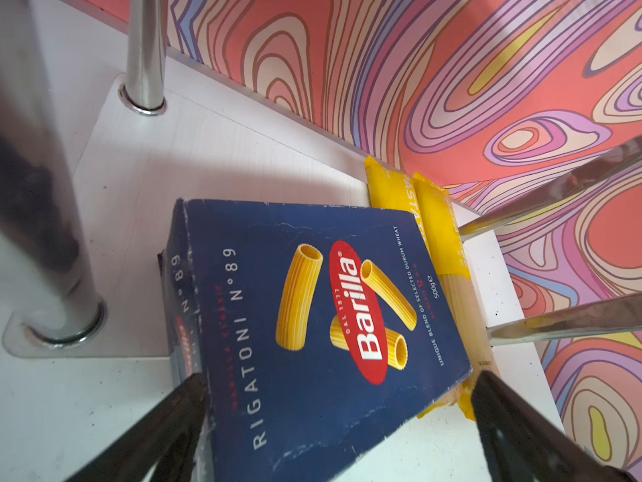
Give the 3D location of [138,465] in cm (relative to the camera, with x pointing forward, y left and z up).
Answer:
(6.8, 4.3, -5.0)

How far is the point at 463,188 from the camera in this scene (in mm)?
676

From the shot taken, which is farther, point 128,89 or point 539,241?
point 539,241

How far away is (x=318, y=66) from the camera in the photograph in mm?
394

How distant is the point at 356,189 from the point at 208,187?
179 mm

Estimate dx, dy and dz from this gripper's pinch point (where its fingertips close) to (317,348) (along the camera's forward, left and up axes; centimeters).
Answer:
(5.6, 0.7, -0.6)

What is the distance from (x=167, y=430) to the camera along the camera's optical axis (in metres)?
0.078

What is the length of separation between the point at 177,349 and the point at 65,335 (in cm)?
5.2

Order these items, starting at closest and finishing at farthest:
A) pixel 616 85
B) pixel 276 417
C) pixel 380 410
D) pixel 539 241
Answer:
1. pixel 276 417
2. pixel 380 410
3. pixel 616 85
4. pixel 539 241

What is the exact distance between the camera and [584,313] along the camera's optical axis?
0.298 metres

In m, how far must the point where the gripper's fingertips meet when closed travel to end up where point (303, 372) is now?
0.051

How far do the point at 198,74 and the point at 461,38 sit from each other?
1.209 feet

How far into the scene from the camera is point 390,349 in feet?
0.582

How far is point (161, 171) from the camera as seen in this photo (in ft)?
0.687

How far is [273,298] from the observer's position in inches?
5.78

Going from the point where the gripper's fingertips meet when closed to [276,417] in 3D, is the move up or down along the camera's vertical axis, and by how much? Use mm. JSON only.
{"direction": "down", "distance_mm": 26}

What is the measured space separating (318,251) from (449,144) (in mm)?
499

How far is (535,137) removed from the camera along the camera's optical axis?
0.543 m

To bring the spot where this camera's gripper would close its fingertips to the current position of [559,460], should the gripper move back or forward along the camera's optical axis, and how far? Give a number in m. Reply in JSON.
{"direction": "back", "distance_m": 0.037}

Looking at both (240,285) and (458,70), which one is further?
(458,70)

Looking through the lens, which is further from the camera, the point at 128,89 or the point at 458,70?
the point at 458,70

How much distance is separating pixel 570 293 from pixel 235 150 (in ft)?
2.701

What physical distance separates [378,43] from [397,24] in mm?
31

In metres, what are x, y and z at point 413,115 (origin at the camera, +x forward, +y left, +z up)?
(0.479, -0.171, 0.215)

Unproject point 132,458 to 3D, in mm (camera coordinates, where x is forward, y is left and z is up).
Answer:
(66, 43, -47)

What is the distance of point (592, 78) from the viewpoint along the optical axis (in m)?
0.434

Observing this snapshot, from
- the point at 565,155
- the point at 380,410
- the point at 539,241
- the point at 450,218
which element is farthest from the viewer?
the point at 539,241
